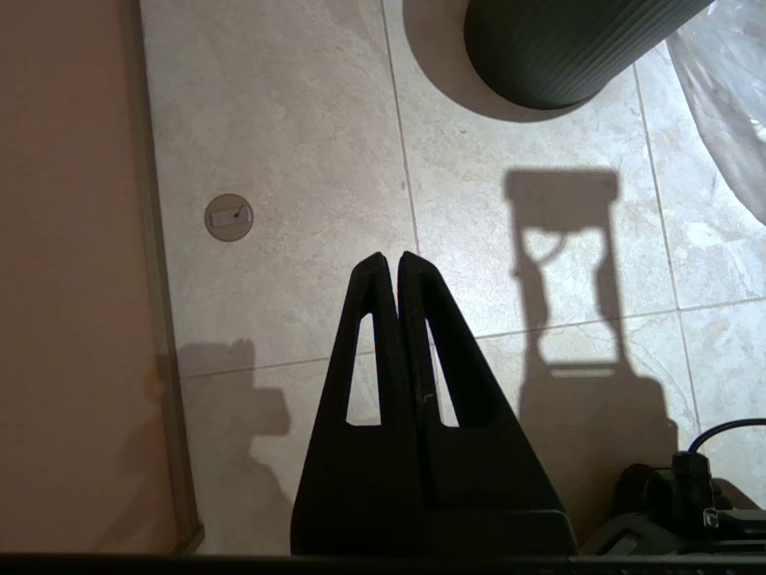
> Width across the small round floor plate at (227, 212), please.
58 millimetres
